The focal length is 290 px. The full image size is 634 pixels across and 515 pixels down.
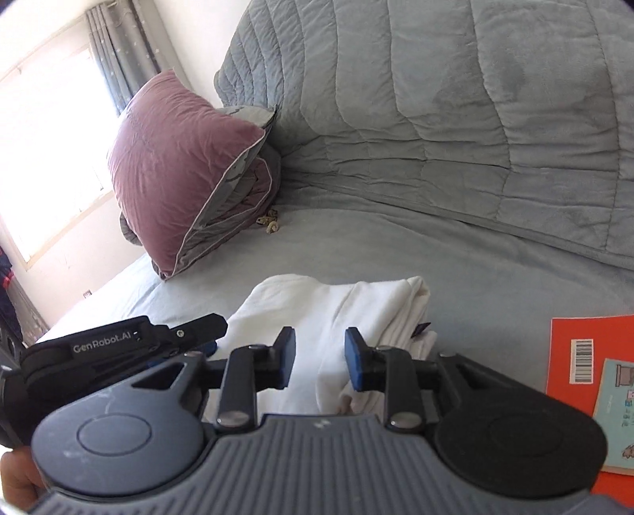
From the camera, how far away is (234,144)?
542 mm

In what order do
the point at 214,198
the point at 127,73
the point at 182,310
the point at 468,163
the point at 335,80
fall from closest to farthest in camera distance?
the point at 468,163, the point at 335,80, the point at 182,310, the point at 214,198, the point at 127,73

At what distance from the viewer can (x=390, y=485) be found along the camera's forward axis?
0.04 meters

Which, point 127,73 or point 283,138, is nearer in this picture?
point 283,138

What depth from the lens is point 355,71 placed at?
40.8 cm

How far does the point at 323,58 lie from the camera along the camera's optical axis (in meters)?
0.48

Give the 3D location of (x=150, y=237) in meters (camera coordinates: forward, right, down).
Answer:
(0.615, -0.402, -0.060)

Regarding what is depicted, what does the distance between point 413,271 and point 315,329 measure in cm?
18.4

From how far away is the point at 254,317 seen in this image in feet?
0.77

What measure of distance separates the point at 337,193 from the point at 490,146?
38.6 centimetres

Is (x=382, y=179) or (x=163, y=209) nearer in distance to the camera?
(x=382, y=179)

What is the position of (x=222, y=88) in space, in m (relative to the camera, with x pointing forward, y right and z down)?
(1.169, -0.466, -0.831)

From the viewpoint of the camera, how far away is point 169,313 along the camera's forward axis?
0.56 meters

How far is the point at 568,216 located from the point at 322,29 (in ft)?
1.76

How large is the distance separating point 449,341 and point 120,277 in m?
1.40

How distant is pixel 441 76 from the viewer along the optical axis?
0.28 metres

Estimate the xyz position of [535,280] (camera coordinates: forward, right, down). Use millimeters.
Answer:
(239, 218, 18)

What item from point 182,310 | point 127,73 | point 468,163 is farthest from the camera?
point 127,73

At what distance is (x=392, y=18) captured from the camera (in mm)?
304

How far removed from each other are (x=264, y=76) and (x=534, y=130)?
0.81m

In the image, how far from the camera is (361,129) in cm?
48.2

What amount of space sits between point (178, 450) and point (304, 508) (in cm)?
2.7

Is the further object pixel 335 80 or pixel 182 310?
pixel 182 310
